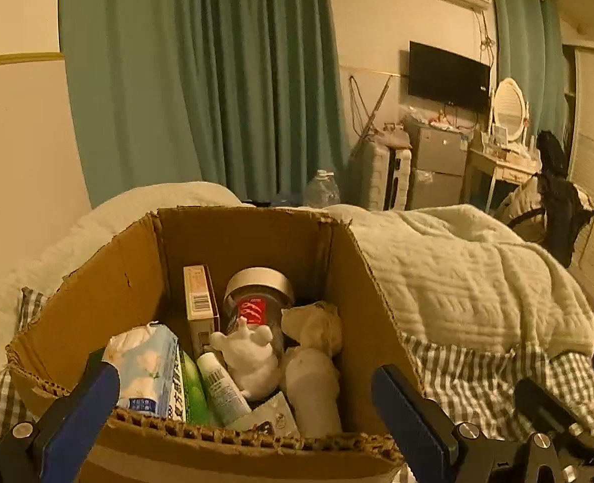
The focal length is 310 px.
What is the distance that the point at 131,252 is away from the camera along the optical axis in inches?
10.93

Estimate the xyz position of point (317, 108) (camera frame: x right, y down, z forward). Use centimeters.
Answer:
(17.3, -94.6, 206.0)

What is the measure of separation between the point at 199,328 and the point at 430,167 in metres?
1.973

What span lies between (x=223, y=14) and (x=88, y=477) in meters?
2.459

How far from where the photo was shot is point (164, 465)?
0.101 metres

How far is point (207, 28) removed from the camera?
69.69 inches

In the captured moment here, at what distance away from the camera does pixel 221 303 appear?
363 mm

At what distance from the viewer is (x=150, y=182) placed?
121.0 centimetres

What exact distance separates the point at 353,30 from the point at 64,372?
7.840ft

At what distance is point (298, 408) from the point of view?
215mm

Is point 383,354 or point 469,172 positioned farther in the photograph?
point 469,172

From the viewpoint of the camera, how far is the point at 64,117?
0.581 m

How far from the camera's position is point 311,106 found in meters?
2.076

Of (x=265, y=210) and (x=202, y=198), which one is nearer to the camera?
(x=265, y=210)

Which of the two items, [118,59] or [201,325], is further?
[118,59]

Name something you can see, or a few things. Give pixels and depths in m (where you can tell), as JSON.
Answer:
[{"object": "open cardboard box", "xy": [237, 480], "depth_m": 0.105}, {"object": "white tube", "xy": [225, 390], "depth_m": 0.218}, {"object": "pale bottle", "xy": [314, 395], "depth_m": 0.220}, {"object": "green packet", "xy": [195, 395], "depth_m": 0.198}, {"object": "red label", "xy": [252, 313]}, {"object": "white plush toy", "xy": [252, 360], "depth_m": 0.237}]

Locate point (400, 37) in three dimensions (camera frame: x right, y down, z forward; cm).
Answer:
(81.8, -148.9, 180.3)

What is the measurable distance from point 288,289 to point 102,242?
393mm
